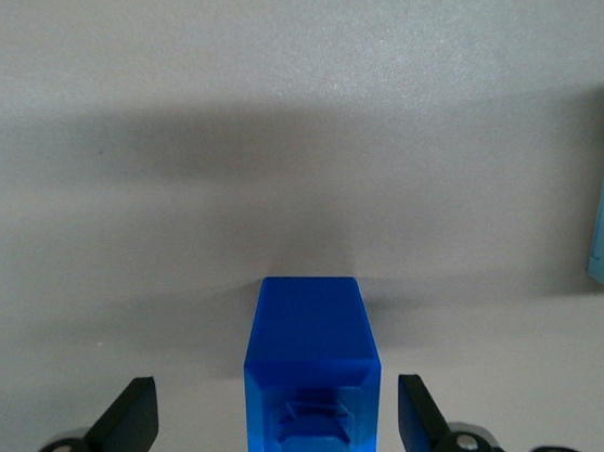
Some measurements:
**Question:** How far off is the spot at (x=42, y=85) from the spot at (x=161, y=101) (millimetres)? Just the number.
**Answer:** 49

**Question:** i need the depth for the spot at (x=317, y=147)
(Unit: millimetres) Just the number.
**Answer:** 183

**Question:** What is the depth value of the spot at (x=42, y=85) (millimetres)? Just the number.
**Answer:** 176

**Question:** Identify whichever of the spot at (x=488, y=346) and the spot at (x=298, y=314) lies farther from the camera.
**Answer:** spot at (x=488, y=346)

